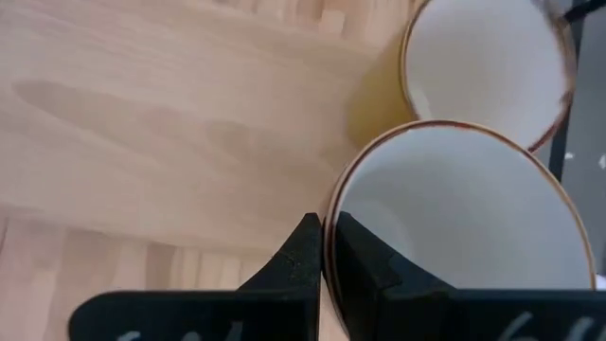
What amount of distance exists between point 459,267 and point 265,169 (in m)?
0.163

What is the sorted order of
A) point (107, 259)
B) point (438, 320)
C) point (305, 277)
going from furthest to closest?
point (107, 259)
point (305, 277)
point (438, 320)

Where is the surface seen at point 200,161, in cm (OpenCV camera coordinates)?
(-8.0, -0.8, 24.7)

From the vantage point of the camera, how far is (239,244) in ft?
0.823

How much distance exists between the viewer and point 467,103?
0.516 feet

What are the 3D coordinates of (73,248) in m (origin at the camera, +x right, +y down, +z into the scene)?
(-0.199, 0.067, 0.268)

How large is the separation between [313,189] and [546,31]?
180mm

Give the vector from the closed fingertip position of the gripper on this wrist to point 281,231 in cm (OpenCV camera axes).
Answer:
(-2.6, 3.1, 14.8)

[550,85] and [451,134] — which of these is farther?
[550,85]

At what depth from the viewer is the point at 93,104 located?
0.234 metres

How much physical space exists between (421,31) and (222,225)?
0.194 m

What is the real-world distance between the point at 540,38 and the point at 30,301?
416 mm

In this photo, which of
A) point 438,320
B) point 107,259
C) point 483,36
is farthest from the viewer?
point 107,259

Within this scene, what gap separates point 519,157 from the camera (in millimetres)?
120

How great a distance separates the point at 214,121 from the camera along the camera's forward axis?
249 mm

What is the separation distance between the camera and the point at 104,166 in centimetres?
23.5

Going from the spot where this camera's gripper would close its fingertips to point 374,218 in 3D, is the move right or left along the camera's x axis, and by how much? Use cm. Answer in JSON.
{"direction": "right", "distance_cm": 2.2}

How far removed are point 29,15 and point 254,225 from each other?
231mm

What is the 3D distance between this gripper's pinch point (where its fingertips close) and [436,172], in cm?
5.4

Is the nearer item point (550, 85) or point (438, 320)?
point (438, 320)

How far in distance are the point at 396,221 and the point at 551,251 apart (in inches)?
2.33

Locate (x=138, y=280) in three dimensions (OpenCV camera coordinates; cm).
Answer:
(-14.5, 9.8, 27.5)

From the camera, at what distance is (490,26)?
0.525 feet

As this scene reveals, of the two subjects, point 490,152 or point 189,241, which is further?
point 189,241

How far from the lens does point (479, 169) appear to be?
12.5 centimetres

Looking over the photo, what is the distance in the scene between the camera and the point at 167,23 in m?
0.244

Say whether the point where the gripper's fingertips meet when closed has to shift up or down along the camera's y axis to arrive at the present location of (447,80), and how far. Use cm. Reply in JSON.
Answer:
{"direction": "up", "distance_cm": 6.5}
